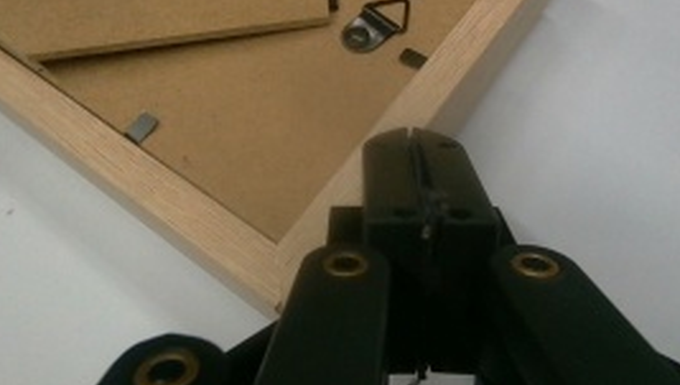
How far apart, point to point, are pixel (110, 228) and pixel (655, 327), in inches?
5.0 inches
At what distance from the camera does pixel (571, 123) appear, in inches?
5.6 inches
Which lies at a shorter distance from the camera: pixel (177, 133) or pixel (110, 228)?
pixel (177, 133)
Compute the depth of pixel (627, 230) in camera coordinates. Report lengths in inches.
5.1 inches
